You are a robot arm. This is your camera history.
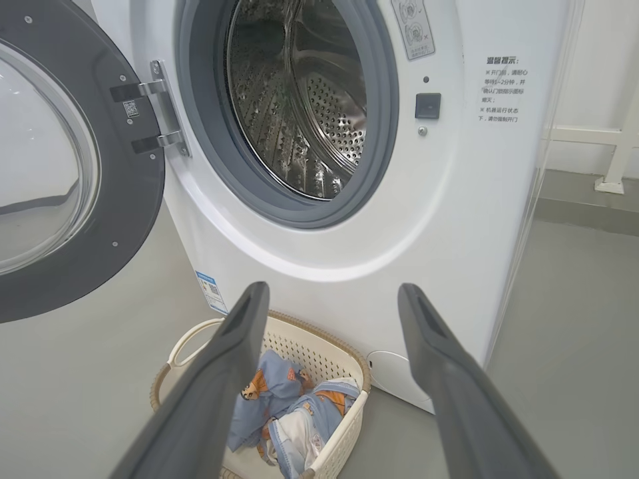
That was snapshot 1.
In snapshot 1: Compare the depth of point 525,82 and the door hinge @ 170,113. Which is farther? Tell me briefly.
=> the door hinge @ 170,113
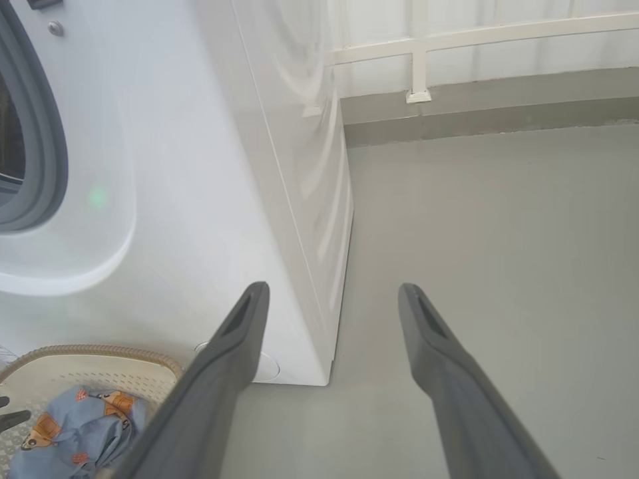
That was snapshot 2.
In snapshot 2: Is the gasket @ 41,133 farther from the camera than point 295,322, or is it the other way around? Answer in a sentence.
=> Point 295,322 is more distant.
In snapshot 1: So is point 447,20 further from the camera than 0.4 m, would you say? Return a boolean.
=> false
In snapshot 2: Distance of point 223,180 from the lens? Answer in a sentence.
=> It's roughly 0.233 m from the lens.
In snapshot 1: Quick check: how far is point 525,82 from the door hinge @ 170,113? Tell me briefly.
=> roughly 0.478 m
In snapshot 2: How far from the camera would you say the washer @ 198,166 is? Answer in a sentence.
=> It's about 0.230 m away.
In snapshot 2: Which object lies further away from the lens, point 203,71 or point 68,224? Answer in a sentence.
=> Point 68,224 sits farther back.
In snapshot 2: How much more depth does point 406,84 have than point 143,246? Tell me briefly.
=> 0.795 m, approximately.
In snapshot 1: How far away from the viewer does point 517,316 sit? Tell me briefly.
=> Estimated at 0.669 m.
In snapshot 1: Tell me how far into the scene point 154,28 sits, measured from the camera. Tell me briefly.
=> Roughly 0.464 m.
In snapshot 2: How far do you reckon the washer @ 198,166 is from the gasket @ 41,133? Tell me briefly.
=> Around 0.134 m, point to point.
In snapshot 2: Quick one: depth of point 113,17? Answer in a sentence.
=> The depth is 0.178 m.
